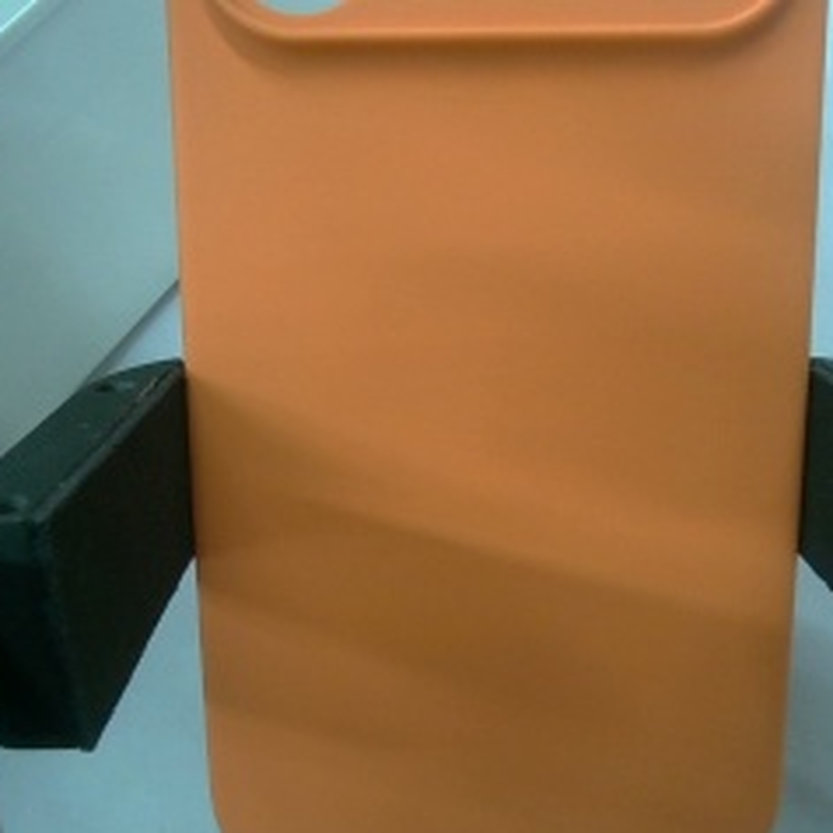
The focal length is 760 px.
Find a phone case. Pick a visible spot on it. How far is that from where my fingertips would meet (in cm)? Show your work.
Where the fingertips would meet: pixel (496, 464), depth ≈ 11.2 cm
Phone case: pixel (502, 183), depth ≈ 8.2 cm
Forward = object depth - fingertip depth = 8.2 - 11.2 = -3.0 cm
Right of the fingertips ≈ -0.2 cm
Down from the fingertips ≈ -3.2 cm
Distance = √(forward² + right² + down²) = √((-3.0)² + (-0.2)² + (-3.2)²) = 4.4 cm
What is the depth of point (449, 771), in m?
0.092
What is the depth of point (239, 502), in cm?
9.0
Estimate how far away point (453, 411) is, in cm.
8.6
